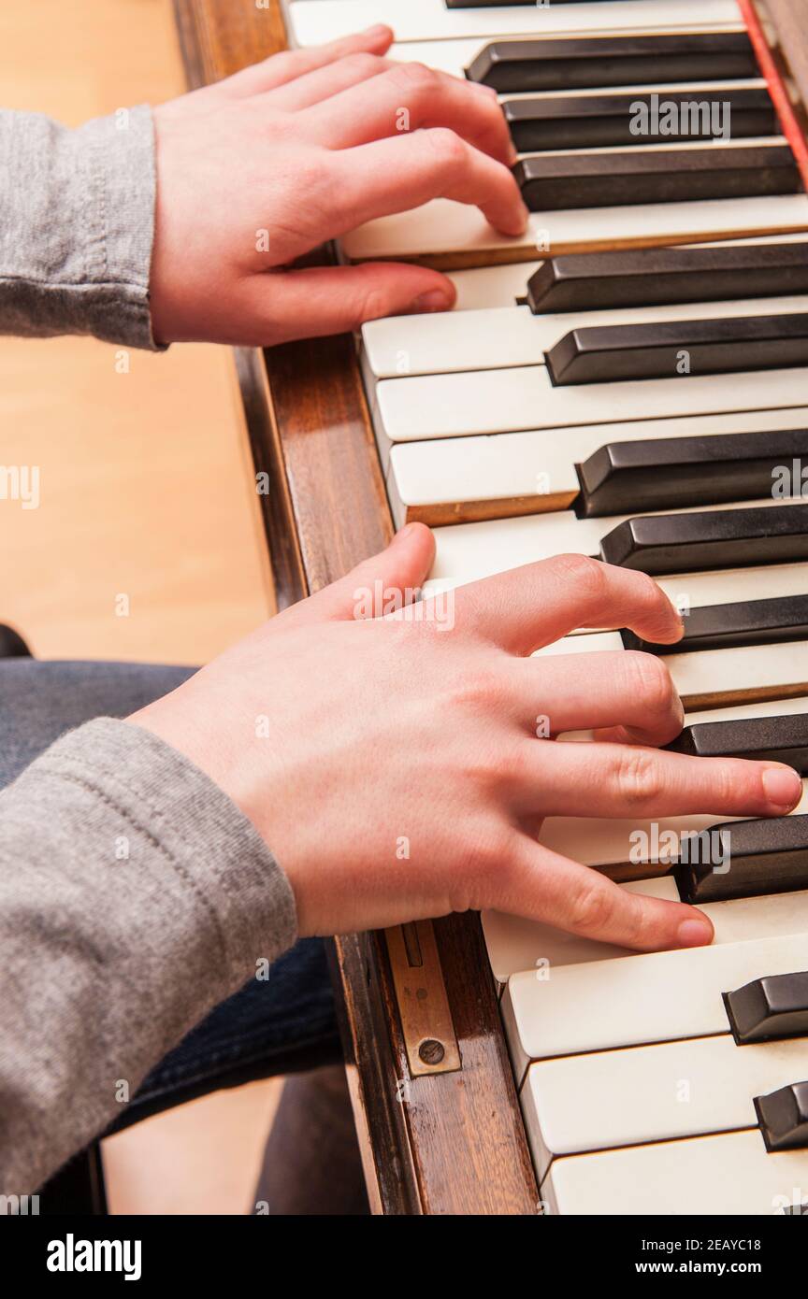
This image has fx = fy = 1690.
depth at the black piano key at (x=612, y=60) ... 553mm
depth of the spot at pixel (x=685, y=209) ... 533mm
sensor-to-spot at pixel (x=736, y=135) distance ... 549mm
farther from viewpoint the spot at pixel (x=139, y=682) vs the spot at pixel (x=712, y=830) ... the spot at pixel (x=139, y=682)
estimated 3D distance, the spot at pixel (x=736, y=135) to the spot at pixel (x=712, y=830) ... 240mm
